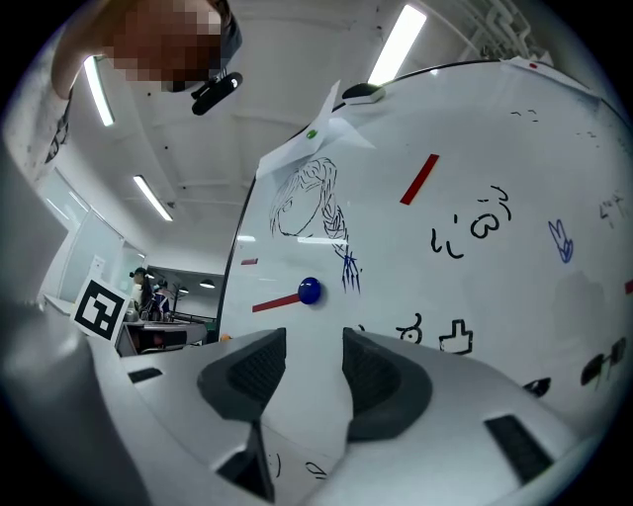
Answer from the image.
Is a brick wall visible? no
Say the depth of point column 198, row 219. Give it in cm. 315.0 centimeters
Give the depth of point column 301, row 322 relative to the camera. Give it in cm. 15.6 centimeters
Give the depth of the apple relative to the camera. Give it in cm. not visible
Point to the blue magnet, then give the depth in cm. column 309, row 292, 15.1 centimeters
